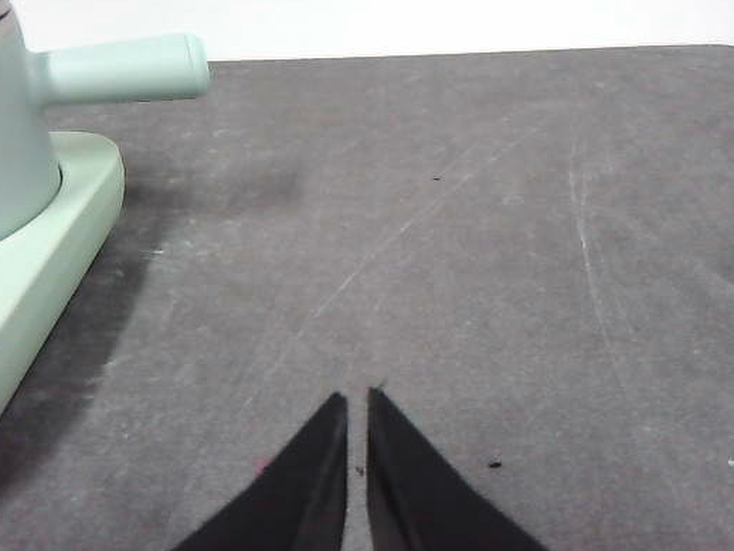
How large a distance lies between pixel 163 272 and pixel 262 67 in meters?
0.383

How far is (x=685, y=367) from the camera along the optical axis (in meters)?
0.302

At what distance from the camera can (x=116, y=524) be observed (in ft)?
0.775

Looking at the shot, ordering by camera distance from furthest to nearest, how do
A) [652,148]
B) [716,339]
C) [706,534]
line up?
[652,148] → [716,339] → [706,534]

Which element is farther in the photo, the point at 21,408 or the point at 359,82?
the point at 359,82

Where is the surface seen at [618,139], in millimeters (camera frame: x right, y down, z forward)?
(200, -109, 513)

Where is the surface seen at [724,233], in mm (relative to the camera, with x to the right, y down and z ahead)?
(219, -26, 398)

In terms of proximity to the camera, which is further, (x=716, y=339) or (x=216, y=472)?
(x=716, y=339)

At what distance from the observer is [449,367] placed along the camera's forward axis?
30.2 centimetres

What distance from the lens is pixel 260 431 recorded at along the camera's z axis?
0.272 metres

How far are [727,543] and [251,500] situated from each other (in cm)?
21.3

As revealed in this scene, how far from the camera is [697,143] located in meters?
0.507

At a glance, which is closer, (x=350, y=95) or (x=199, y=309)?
(x=199, y=309)

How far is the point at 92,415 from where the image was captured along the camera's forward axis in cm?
28.0

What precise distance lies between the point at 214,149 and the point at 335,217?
0.496ft

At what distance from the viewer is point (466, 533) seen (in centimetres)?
7.6

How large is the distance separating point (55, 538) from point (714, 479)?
0.247 m

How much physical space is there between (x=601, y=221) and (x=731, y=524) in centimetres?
21.6

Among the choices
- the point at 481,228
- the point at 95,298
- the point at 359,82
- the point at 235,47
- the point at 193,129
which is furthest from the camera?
the point at 235,47

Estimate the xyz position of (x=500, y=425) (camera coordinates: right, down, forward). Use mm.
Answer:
(56, 63, 273)

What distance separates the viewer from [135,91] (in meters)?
0.316

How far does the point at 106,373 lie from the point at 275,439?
93 millimetres

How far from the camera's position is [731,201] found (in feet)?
1.411
